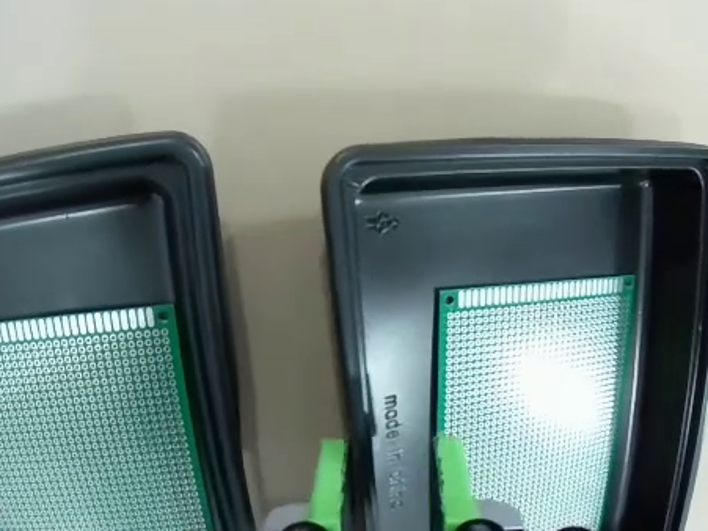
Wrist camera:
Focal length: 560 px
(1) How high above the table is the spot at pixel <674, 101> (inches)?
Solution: about 0.0 inches
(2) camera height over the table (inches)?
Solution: about 6.3 inches
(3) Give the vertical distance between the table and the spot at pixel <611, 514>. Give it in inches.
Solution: about 0.9 inches
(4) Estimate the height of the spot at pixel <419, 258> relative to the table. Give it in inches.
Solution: about 0.7 inches
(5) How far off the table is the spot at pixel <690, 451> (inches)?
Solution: about 1.7 inches
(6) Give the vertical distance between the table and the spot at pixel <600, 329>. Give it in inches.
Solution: about 0.8 inches
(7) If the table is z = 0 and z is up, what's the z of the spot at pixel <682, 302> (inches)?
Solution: about 1.1 inches
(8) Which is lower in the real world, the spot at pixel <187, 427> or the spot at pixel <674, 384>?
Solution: the spot at pixel <187, 427>
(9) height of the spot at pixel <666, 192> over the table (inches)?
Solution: about 0.9 inches
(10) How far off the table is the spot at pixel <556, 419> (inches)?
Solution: about 0.8 inches
